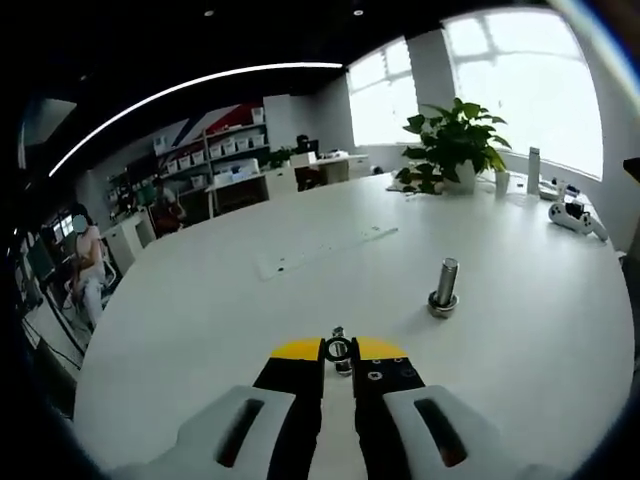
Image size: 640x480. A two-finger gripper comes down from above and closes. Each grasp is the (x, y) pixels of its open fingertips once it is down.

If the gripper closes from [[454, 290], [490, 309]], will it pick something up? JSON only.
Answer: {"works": false, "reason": "finger_hits_object"}

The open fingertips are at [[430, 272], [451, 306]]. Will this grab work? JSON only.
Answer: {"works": true}

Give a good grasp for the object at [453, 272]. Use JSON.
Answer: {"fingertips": [[432, 286], [458, 286]]}

